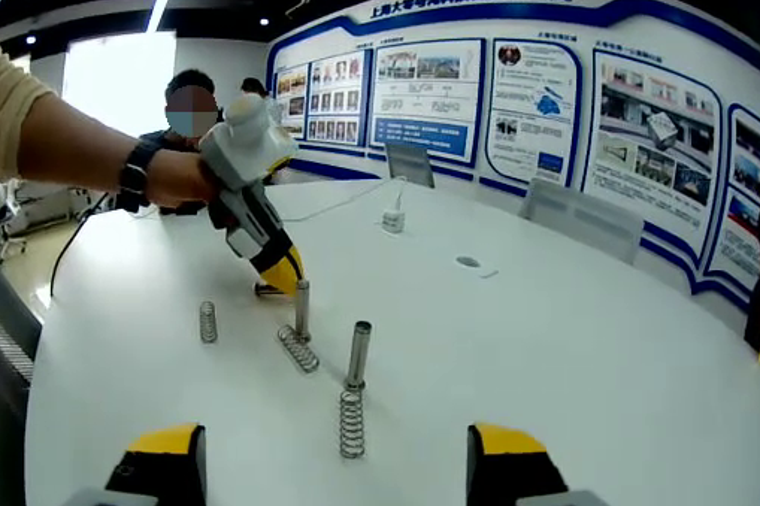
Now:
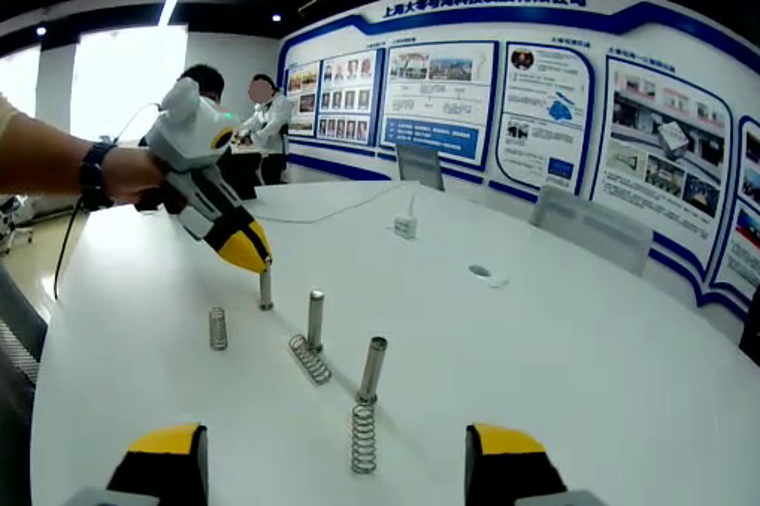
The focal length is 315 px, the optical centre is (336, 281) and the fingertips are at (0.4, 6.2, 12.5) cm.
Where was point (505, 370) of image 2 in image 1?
[495, 357]
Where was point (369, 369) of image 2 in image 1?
[355, 354]
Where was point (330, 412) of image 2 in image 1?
[318, 400]
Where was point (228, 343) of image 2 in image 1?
[218, 335]
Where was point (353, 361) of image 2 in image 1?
[340, 348]
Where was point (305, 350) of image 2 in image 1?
[293, 339]
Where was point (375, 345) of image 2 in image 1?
[359, 329]
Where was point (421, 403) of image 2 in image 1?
[410, 389]
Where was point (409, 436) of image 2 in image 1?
[398, 421]
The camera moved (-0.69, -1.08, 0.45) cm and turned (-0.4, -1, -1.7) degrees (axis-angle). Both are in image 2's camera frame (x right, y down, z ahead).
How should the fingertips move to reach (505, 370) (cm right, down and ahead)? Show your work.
In image 1: (495, 357)
Lens distortion: too large to triangulate
Estimated depth ≈ 26.5 cm
Right of the camera ≈ 16.3 cm
Down from the camera ≈ 8.7 cm
Offset = (right, down, depth) - fingertips = (16.3, 8.7, 26.5) - (0.4, 6.2, 12.5) = (15.9, 2.5, 14.0) cm
Between the fingers? no
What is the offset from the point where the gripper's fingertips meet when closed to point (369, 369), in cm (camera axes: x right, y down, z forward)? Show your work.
In image 1: (355, 354)
Lens distortion: small
Corrected for the turn = (355, 354) rotated by (0.4, 1, 1.7) degrees = (358, 352)
Shift in y = 352 - 369 = -17 px
Pixels from centre = 352 - 281 = 71 px
Depth = (focal length × move down - pixels from centre × move ahead) / shift = (315 × (-1.08) - 71 × 0.45) / (-17) = (-340.2 - 31.95) / (-17) = -372.15 / (-17) = 21.9 cm
Right of the camera ≈ 2.4 cm
Down from the camera ≈ 6.3 cm
Offset = (right, down, depth) - fingertips = (2.4, 6.3, 21.9) - (0.4, 6.2, 12.5) = (2.0, 0.1, 9.4) cm
Between the fingers? no
